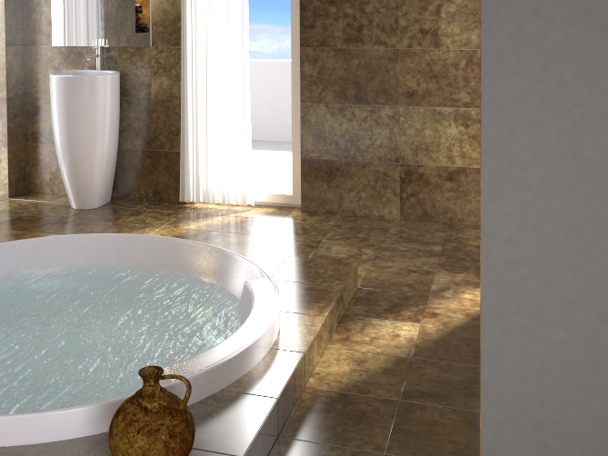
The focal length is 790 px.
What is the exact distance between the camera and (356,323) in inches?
140

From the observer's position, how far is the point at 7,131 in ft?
17.8

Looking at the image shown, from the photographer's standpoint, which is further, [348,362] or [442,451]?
[348,362]

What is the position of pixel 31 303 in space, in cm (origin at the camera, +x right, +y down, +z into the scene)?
(-118, 32, 353)

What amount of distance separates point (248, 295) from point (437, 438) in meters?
0.96

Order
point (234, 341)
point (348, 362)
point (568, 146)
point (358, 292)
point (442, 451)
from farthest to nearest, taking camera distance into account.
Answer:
point (358, 292)
point (348, 362)
point (234, 341)
point (442, 451)
point (568, 146)

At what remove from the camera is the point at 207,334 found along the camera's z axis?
10.7 feet

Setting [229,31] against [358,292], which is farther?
[229,31]

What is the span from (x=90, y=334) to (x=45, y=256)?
89cm

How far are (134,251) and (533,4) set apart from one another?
129 inches

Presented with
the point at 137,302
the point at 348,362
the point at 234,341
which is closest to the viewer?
the point at 234,341

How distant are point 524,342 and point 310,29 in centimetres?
403

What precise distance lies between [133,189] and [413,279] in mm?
2289

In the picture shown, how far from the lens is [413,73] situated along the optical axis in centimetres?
479

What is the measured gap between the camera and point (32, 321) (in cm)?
336

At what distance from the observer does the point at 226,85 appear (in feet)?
16.7

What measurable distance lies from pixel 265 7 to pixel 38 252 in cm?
1646

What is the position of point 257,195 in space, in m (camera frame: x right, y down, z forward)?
(-0.31, -0.22, 5.38)

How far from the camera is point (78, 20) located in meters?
5.26

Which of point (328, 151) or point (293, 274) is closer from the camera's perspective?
point (293, 274)

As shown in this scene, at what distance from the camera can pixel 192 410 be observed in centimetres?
262

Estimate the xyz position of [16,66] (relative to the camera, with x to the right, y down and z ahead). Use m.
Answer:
(-2.04, -1.11, 5.40)

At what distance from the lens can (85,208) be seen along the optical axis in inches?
208
